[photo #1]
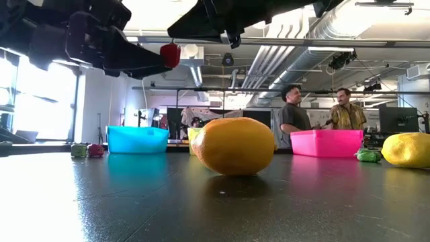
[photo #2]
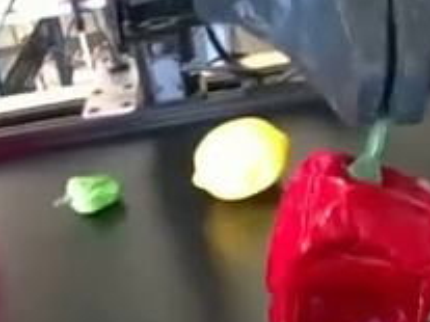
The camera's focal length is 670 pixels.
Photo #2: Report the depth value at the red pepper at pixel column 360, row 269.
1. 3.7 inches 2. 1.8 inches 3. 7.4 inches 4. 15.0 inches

1

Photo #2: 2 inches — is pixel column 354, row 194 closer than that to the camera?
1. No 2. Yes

1

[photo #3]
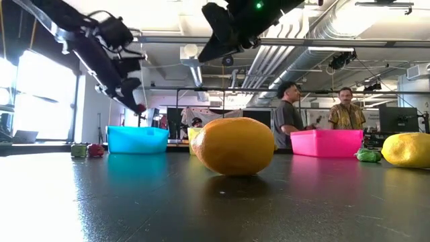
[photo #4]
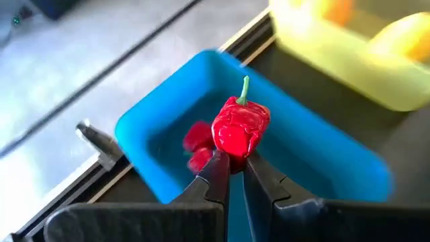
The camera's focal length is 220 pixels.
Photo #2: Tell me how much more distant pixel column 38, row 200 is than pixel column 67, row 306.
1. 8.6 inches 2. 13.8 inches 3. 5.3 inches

3

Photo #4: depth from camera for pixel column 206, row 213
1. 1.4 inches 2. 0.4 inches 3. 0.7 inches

1

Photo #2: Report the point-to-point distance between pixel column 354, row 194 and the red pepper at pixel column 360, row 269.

0.4 inches

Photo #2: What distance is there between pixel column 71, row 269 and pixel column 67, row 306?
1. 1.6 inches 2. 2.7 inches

1

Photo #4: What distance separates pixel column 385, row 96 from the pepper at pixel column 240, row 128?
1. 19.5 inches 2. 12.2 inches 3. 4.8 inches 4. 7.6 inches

4

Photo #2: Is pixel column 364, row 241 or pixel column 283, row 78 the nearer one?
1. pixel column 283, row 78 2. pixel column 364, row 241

2

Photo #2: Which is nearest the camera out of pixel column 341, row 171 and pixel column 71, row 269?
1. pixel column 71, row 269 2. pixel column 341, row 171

2

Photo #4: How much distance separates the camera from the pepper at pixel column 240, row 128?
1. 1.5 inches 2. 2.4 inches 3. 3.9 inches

3

